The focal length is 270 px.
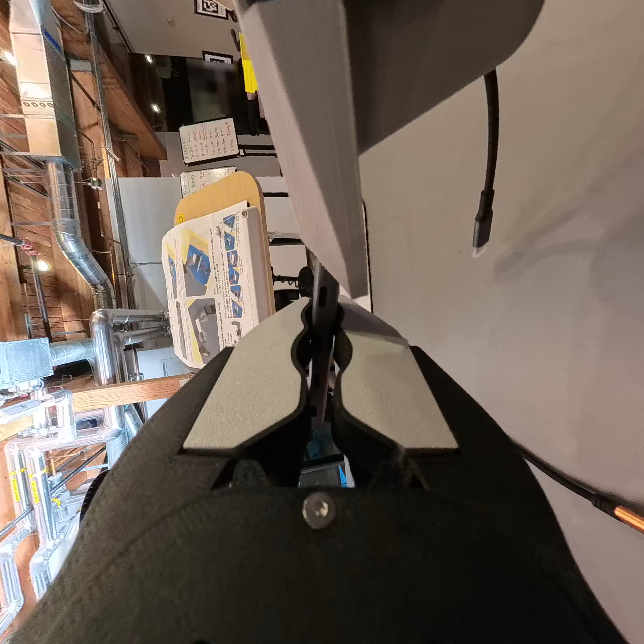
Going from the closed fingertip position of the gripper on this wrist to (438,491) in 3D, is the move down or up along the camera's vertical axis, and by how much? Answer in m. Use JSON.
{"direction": "down", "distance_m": 0.045}

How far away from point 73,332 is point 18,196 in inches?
63.53

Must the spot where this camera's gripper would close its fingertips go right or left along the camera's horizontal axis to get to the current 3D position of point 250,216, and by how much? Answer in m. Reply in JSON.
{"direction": "left", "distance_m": 0.107}

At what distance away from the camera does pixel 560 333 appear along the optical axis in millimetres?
152

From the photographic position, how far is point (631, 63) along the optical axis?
4.42 inches

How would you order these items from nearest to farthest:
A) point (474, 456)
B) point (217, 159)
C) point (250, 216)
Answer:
point (474, 456) < point (250, 216) < point (217, 159)

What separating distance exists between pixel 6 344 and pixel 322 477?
156.62 inches

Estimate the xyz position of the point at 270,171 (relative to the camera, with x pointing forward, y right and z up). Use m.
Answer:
(4.926, -0.939, 2.737)

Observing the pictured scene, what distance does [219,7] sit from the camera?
2.60 meters

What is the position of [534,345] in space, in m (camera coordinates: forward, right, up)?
(0.168, 0.132, -0.015)

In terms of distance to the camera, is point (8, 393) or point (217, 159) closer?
point (217, 159)

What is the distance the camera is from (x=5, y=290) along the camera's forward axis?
2.41 meters

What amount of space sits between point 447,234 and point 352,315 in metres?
0.17

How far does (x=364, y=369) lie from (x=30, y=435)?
344.4cm

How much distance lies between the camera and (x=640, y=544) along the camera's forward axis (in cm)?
12.7

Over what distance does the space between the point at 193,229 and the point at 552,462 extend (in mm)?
561

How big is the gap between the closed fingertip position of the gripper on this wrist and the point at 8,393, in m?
3.02

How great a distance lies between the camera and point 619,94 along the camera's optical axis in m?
0.12

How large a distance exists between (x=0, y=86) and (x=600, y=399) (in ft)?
17.36

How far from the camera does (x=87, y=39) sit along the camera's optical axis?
12.536 feet

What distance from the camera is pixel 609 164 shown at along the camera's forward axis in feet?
0.40

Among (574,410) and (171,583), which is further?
(574,410)

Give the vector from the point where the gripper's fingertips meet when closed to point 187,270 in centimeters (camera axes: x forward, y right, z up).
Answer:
(37.5, -25.9, 8.8)

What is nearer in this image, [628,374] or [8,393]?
[628,374]

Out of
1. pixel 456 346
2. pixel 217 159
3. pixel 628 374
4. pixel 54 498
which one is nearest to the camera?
pixel 628 374

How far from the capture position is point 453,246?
0.23m

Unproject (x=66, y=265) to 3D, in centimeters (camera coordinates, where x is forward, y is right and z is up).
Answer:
(349.4, -329.9, 73.5)
